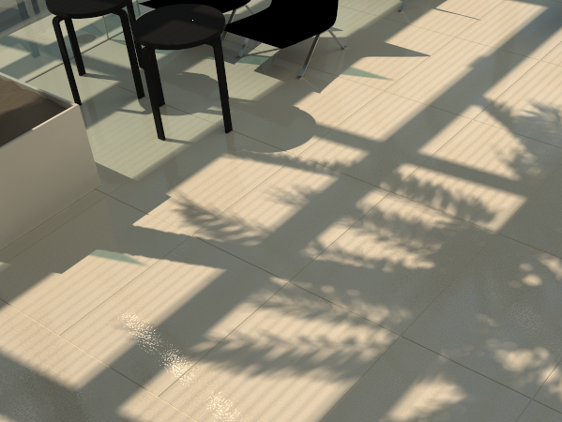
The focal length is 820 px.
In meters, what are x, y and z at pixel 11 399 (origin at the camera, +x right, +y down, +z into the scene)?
(-1.47, 1.03, 4.42)

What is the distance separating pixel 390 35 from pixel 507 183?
96.0 inches

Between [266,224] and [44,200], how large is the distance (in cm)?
151

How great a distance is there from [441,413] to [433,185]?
80.3 inches

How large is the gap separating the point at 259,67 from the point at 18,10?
2015 mm

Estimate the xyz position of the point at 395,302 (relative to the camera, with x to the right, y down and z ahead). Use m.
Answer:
(0.68, 0.54, 4.82)

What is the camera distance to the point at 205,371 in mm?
4479

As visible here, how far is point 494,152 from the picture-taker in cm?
601

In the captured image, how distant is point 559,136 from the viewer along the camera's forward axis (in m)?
6.12

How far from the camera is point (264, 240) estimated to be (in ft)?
17.6

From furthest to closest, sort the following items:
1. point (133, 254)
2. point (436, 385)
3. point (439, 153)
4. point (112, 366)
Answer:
point (439, 153) → point (133, 254) → point (112, 366) → point (436, 385)

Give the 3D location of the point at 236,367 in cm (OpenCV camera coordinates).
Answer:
(-25, 87, 449)

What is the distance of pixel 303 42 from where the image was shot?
762cm

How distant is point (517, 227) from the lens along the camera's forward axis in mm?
5297

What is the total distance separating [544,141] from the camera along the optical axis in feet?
19.9

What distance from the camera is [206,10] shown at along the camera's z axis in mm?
6385

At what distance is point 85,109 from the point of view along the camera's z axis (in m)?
6.93

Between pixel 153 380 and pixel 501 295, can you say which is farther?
pixel 501 295

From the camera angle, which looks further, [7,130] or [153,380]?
[7,130]

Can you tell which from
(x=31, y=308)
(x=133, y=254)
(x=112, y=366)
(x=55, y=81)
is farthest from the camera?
(x=55, y=81)

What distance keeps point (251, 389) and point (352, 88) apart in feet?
10.8

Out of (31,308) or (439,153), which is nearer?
(31,308)

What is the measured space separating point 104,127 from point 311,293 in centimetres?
262
